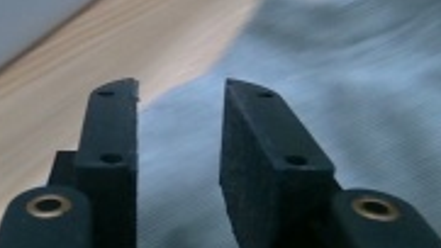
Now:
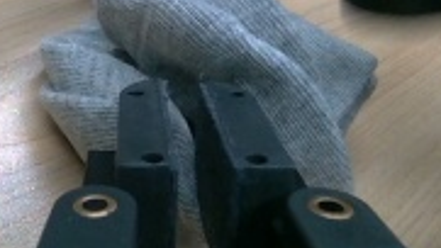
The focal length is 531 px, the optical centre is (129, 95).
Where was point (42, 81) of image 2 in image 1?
hidden
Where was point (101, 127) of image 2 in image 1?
hidden
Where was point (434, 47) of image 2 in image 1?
out of view
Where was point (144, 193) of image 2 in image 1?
on the gripper
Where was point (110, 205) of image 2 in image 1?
on the gripper
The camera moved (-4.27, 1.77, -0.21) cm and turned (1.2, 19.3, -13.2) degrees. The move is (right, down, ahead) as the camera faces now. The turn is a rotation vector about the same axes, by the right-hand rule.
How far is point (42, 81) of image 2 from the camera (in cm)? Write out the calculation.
Match in image 1: hidden, so can't triangulate
Estimated depth ≈ 14.0 cm
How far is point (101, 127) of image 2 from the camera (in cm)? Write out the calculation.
Match in image 1: hidden, so can't triangulate
Estimated depth ≈ 10.7 cm
